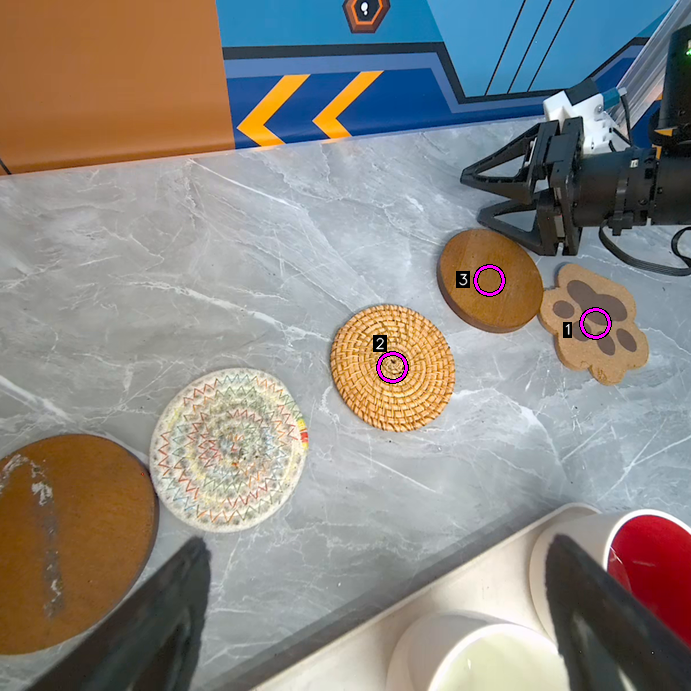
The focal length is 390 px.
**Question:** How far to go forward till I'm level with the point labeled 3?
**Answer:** 11.8 inches

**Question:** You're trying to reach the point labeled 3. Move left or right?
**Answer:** right

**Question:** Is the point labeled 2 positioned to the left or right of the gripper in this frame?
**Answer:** right

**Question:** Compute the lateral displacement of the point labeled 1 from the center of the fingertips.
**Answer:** 8.7 inches to the right

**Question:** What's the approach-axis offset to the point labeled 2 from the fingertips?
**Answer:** 8.6 inches

